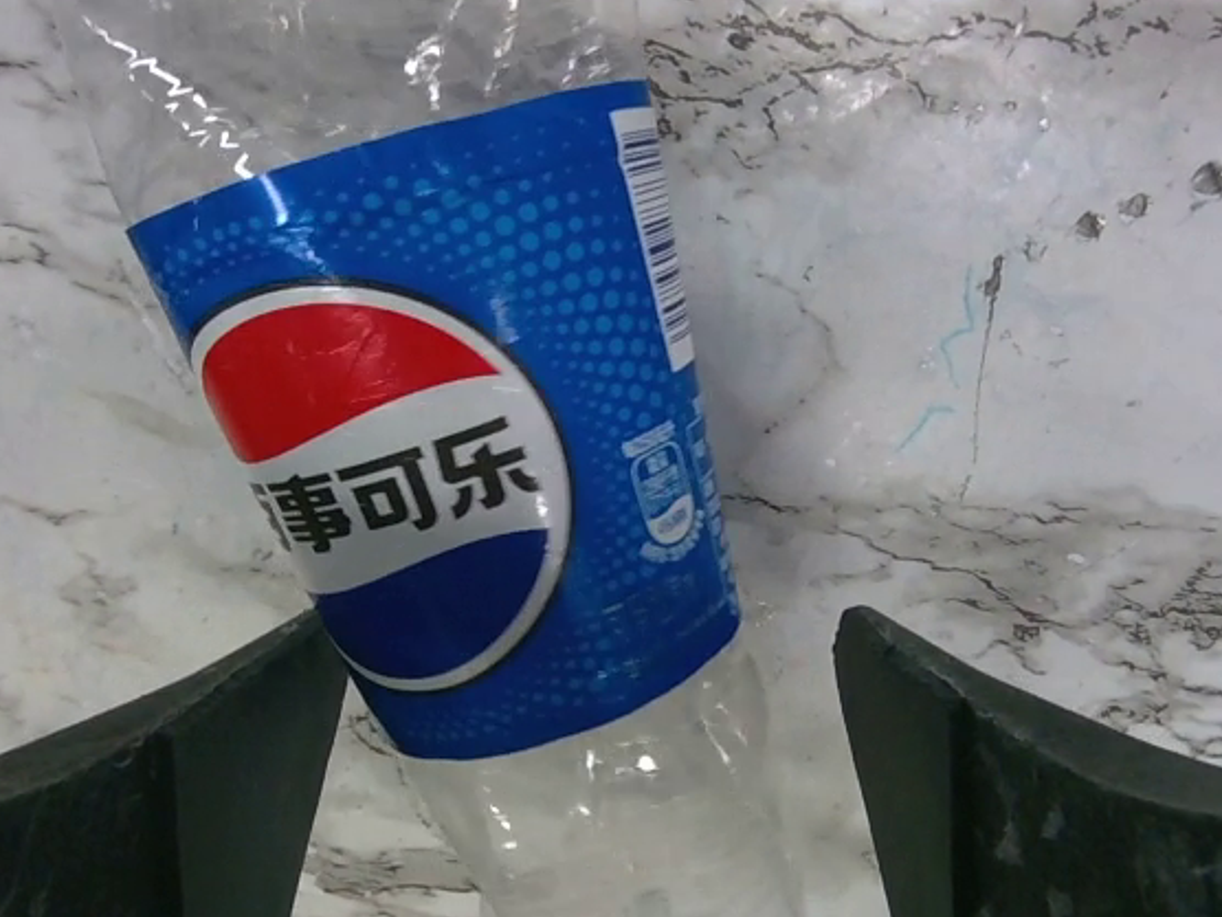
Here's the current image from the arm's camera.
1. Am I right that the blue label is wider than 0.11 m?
no
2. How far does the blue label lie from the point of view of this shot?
0.094 m
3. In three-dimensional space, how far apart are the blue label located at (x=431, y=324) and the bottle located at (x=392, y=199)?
0.013 m
